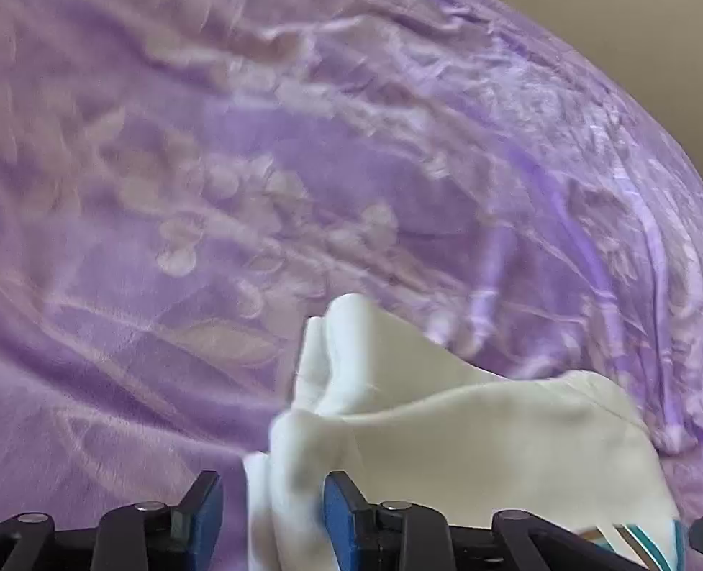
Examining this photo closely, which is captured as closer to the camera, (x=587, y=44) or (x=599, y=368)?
(x=599, y=368)

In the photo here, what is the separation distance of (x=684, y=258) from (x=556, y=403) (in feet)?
1.624

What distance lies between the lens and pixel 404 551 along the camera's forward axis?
0.269 feet

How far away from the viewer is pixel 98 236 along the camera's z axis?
21.2 centimetres

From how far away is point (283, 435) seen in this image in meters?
0.159

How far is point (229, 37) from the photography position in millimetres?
349

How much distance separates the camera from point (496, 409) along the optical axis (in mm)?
245

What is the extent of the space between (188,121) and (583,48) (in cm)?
194.5

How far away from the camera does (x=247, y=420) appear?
0.638 ft

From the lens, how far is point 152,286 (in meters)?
0.210

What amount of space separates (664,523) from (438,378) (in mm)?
174

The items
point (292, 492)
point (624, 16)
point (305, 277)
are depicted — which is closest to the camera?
point (292, 492)

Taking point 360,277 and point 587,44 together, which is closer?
point 360,277

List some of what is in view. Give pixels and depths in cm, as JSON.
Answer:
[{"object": "white garment", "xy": [475, 444], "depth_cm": 22.1}, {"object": "purple bedspread", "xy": [58, 200], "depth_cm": 21.1}]

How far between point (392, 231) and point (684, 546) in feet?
0.862

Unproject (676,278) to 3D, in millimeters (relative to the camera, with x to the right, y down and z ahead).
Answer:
(388, -21, 557)

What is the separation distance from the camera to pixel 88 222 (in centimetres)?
21.3

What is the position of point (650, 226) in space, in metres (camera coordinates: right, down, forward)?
(0.373, -0.083, 0.592)
